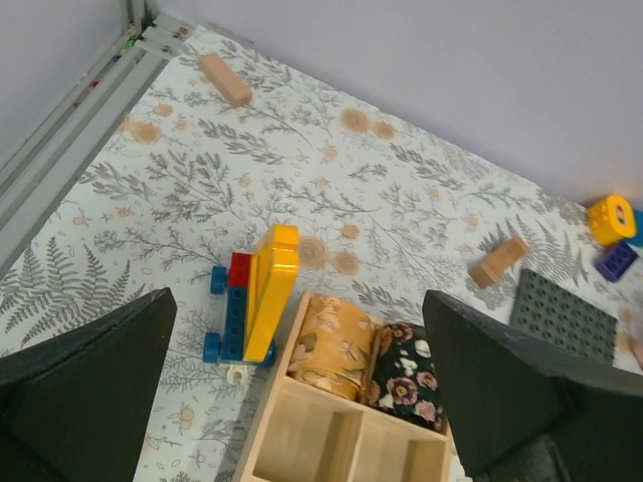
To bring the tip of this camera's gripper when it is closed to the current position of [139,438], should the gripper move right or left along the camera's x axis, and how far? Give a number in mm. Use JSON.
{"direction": "left", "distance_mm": 42}

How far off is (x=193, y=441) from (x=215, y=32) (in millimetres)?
485

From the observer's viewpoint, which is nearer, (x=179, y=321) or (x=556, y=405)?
(x=556, y=405)

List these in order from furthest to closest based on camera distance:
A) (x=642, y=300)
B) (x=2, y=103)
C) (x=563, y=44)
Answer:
(x=642, y=300) → (x=563, y=44) → (x=2, y=103)

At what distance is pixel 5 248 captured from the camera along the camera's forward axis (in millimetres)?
380

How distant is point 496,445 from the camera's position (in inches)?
3.75

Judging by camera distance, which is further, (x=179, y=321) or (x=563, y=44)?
(x=563, y=44)

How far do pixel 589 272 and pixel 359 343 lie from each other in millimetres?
374

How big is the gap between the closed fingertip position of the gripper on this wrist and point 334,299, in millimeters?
220

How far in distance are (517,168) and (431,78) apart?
0.18 m

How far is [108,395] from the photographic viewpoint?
0.10 m

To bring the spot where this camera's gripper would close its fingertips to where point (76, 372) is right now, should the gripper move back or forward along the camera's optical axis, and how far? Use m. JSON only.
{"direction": "back", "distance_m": 0.065}

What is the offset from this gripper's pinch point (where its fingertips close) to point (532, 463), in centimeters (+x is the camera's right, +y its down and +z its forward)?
(4.8, 2.1, -6.8)

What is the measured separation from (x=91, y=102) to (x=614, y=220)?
65.9cm

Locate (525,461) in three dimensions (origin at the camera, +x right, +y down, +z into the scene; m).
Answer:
(0.039, 0.042, 0.083)

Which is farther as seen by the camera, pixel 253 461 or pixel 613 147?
pixel 613 147

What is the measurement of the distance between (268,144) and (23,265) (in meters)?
0.28

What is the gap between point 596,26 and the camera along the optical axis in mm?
429

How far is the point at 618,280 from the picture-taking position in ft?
1.84

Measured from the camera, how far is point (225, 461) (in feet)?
1.16

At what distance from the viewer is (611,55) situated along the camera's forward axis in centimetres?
44.8

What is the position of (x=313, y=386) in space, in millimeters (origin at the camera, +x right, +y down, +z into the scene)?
(-7, 117, 346)

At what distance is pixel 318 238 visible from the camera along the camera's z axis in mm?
470

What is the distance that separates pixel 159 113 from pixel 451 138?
1.240 feet

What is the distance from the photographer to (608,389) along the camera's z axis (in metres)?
0.07

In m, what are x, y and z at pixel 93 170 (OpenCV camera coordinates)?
(-0.232, -0.072, 0.428)

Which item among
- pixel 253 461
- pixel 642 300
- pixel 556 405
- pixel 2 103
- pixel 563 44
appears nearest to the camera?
pixel 556 405
